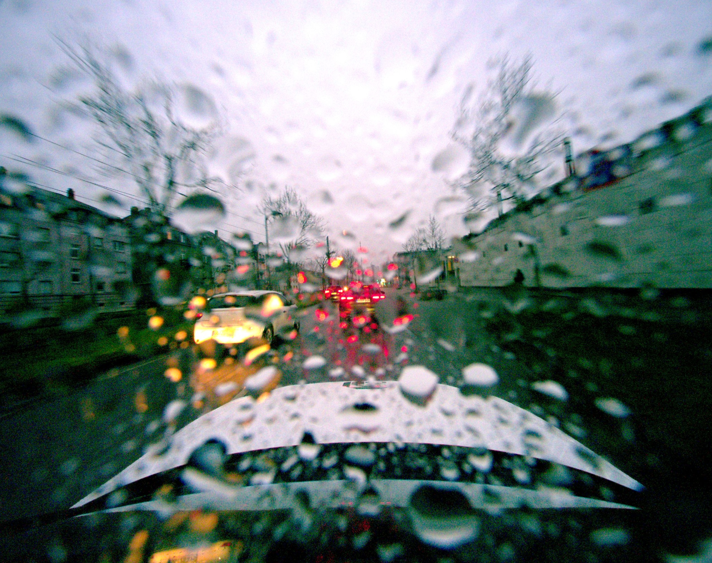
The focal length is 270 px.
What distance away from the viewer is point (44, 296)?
31.0 metres

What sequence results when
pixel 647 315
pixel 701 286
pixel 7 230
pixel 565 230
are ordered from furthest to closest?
pixel 7 230 → pixel 701 286 → pixel 647 315 → pixel 565 230

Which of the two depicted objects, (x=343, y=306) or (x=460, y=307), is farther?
(x=460, y=307)

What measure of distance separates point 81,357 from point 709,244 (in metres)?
18.4

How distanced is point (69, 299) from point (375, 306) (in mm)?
43916

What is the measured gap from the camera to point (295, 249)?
21.7 m

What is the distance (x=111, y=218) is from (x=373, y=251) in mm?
49656

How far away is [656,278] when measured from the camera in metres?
10.7

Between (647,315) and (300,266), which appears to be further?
(300,266)

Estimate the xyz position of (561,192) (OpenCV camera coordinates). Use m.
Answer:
(2.88, -1.23, 3.82)

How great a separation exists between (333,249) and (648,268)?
2786 centimetres

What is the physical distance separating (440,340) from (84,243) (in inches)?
1920

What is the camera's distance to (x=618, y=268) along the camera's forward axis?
12350 millimetres

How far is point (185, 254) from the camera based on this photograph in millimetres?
54518

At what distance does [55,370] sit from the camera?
5.11 m

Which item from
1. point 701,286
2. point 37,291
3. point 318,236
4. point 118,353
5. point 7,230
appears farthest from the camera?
point 37,291

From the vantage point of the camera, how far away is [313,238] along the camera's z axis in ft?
72.6

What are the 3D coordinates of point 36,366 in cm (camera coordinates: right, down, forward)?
(-644, 169, 529)

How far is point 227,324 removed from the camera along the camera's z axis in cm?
593

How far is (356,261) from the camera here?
949 centimetres

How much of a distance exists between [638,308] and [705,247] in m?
3.78

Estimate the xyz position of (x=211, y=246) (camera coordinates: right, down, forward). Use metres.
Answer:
(-35.15, -7.71, 62.68)

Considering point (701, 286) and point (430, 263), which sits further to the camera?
point (430, 263)
